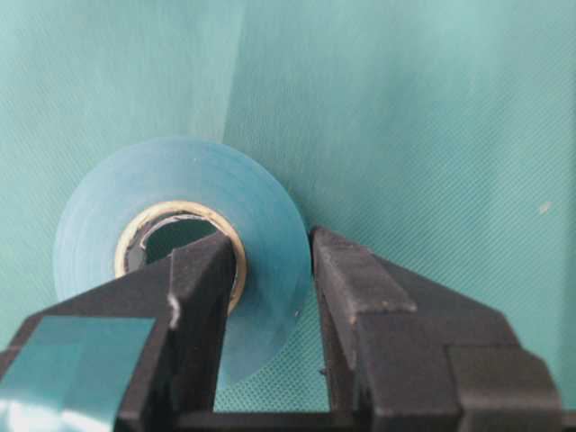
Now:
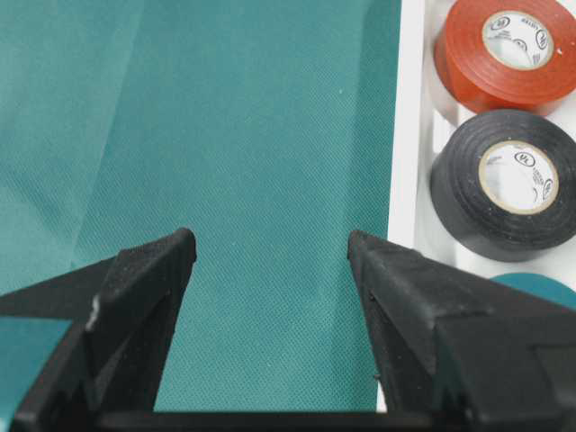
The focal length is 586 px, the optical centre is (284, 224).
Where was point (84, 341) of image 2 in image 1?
on the gripper
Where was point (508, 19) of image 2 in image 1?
out of view
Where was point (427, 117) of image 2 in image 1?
out of view
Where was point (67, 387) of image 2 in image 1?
on the gripper
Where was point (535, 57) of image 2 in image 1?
out of view
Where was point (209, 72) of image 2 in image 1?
[344, 185]
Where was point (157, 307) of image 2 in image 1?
on the gripper
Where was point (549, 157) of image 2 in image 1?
out of view
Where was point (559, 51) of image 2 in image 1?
out of view
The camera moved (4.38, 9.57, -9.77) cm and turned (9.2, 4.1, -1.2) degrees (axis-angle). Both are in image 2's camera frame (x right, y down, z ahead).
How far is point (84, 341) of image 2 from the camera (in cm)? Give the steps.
Same point in image 1: it moves with the camera, so can't triangulate
Depth by eye: about 8.7 cm
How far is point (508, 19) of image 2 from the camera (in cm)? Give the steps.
Same point in image 1: out of view, so can't triangulate
Depth by eye: about 30.0 cm
